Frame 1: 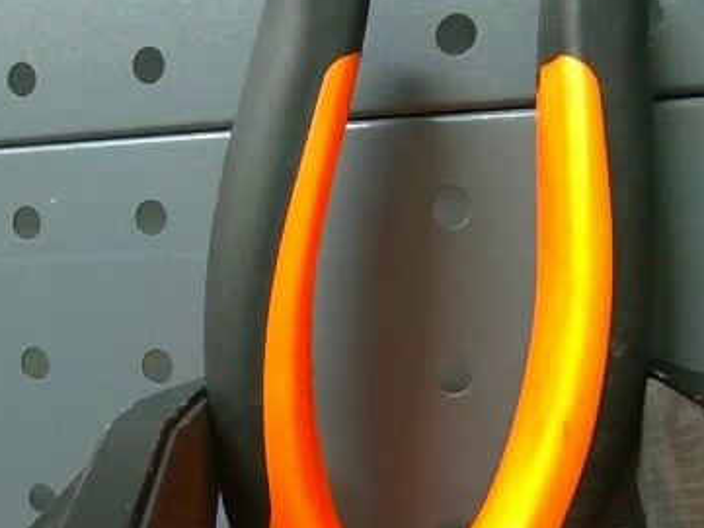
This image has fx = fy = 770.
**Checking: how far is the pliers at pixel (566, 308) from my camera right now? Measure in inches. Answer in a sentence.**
The pliers at pixel (566, 308) sit 3.3 in from the camera.

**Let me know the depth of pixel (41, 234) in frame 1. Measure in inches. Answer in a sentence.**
The distance between the camera and pixel (41, 234) in frame 1 comes out to 5.2 in.

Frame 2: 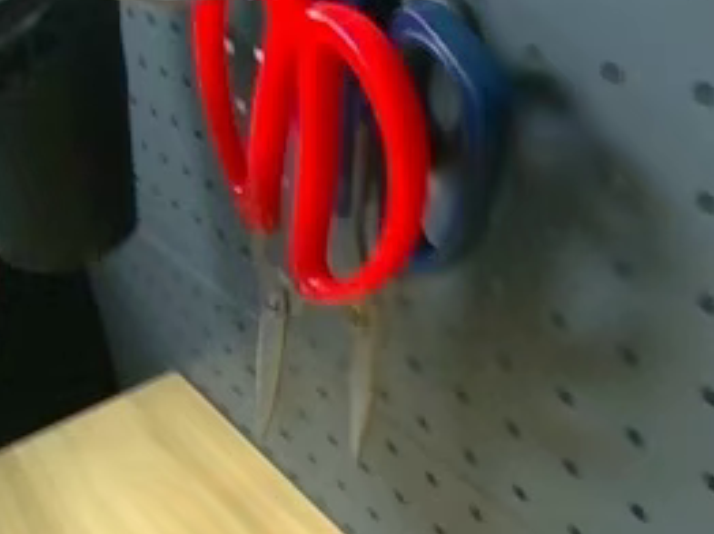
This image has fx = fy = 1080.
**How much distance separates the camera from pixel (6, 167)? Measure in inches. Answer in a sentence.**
The estimated depth of pixel (6, 167) from the camera is 14.7 in.

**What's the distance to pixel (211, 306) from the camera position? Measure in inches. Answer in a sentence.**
The distance between the lens and pixel (211, 306) is 20.8 in.

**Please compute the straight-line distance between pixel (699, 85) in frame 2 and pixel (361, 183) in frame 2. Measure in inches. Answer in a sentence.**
In the real scene, pixel (699, 85) in frame 2 and pixel (361, 183) in frame 2 are separated by 3.3 in, point to point.

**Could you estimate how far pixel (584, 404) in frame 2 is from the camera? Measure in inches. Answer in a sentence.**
The estimated depth of pixel (584, 404) in frame 2 from the camera is 11.4 in.

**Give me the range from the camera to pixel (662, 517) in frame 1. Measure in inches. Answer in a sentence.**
The distance between the camera and pixel (662, 517) in frame 1 comes out to 3.4 in.

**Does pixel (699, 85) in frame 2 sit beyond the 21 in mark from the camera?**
no

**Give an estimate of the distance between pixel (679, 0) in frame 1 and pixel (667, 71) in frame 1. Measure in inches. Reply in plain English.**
Straight-line distance, pixel (679, 0) in frame 1 to pixel (667, 71) in frame 1: 0.4 in.

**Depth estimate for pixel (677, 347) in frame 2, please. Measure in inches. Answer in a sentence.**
Pixel (677, 347) in frame 2 has a depth from the camera of 9.9 in.

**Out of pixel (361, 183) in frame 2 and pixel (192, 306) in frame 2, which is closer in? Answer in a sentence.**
Checking pixel (361, 183) in frame 2 against pixel (192, 306) in frame 2, the one with less depth is pixel (361, 183) in frame 2.

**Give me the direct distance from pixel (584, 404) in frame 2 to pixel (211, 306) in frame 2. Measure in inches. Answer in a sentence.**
The actual distance between pixel (584, 404) in frame 2 and pixel (211, 306) in frame 2 is close to 10.7 in.

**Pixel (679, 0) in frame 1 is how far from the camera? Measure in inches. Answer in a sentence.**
Pixel (679, 0) in frame 1 is at a depth of 4.1 in.

